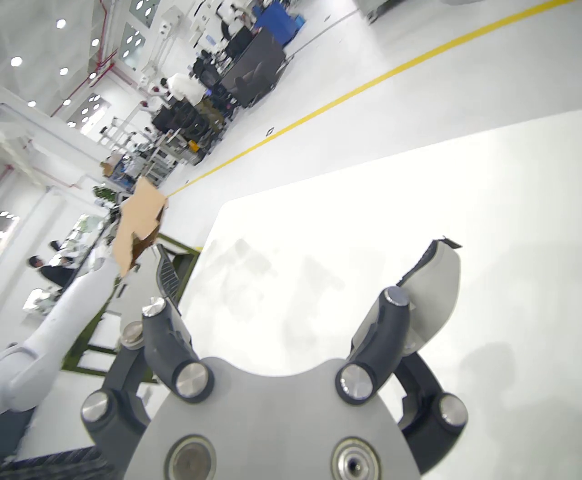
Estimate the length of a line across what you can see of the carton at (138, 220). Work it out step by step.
Actual size ~ 19.0 cm
Edge pixels: (121, 276), (151, 182)
Size in pixels = sqrt((151 - 121)**2 + (276 - 182)**2) = 99 px
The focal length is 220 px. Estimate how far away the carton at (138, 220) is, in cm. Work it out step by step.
Depth = focal length * actual size / size in pixels = 220 * 19.0 / 99 = 42.2 cm
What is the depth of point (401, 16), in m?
1.782
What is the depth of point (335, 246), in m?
0.399
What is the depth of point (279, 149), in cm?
205.0
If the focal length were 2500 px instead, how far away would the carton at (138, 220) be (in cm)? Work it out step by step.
Depth = focal length * actual size / size in pixels = 2500 * 19.0 / 99 = 479.8 cm
